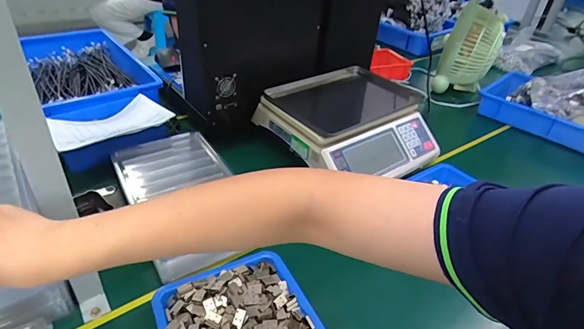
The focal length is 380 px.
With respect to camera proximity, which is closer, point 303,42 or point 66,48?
point 303,42

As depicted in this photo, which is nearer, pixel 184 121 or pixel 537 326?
pixel 537 326

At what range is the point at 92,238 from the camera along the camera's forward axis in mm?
311

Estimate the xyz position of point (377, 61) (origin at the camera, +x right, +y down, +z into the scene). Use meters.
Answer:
(0.263, -0.317, 1.155)

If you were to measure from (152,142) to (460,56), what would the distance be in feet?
2.643

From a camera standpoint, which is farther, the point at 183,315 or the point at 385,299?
the point at 385,299

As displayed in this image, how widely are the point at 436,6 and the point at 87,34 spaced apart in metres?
1.141

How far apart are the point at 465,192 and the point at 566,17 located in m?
1.920

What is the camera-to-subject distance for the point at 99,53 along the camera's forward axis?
102.4 centimetres

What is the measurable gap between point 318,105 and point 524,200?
1.969ft

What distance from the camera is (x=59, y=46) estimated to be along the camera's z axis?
101.2cm

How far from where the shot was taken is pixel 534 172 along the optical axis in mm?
849

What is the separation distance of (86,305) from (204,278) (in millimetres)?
148

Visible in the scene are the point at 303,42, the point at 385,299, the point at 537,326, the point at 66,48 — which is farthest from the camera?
the point at 66,48

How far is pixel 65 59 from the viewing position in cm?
99.1

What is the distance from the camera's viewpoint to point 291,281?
0.494 m

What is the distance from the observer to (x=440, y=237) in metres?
0.259

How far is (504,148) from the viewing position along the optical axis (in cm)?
87.6

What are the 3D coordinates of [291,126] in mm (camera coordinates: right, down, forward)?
(-2, -71, 700)

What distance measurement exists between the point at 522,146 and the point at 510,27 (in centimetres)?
90.4

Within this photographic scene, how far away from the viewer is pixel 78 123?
739mm

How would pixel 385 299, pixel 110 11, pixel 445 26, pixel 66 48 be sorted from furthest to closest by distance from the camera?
pixel 110 11
pixel 445 26
pixel 66 48
pixel 385 299

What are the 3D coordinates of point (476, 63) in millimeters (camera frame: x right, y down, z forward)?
(494, -272, 1005)
